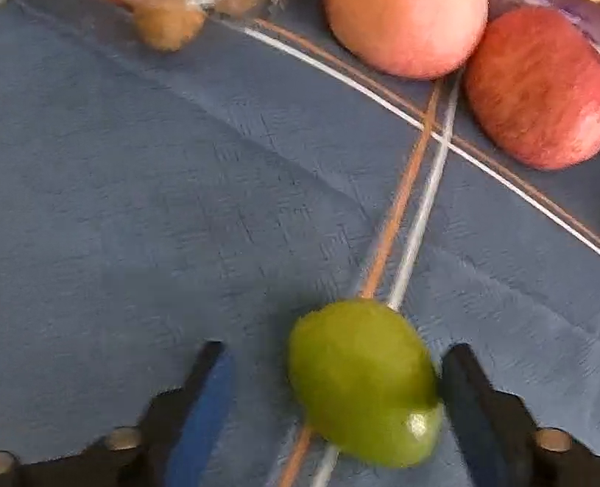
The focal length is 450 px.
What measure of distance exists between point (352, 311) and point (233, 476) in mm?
59

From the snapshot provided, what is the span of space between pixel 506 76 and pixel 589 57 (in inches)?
1.71

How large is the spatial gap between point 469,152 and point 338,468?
14.0 centimetres

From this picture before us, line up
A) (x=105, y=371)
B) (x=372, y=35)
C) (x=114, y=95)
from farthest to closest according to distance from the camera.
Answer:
(x=372, y=35)
(x=114, y=95)
(x=105, y=371)

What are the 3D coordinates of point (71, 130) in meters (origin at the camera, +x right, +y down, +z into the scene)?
(-0.078, -0.038, 0.137)

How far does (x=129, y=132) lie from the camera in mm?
143

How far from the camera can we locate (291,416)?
12.8 centimetres

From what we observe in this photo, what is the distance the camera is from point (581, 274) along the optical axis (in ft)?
0.601

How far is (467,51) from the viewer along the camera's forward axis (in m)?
0.172

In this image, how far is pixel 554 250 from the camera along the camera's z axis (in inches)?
7.18

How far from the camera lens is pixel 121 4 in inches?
6.30

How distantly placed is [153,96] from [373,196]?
0.088 metres

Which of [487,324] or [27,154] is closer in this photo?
[27,154]

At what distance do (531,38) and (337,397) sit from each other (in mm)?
163

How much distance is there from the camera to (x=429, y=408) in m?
0.112

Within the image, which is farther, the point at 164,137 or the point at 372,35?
the point at 372,35

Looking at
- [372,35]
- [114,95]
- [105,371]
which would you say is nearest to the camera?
[105,371]

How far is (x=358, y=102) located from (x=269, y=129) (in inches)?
1.65

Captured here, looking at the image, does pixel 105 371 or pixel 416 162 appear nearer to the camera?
pixel 105 371

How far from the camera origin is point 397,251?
156 millimetres

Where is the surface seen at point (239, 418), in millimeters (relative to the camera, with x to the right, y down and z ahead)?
(-18, 51, 123)

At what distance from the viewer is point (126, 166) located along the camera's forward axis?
0.456 ft

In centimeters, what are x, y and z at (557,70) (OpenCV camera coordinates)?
(10.7, -7.2, 15.7)
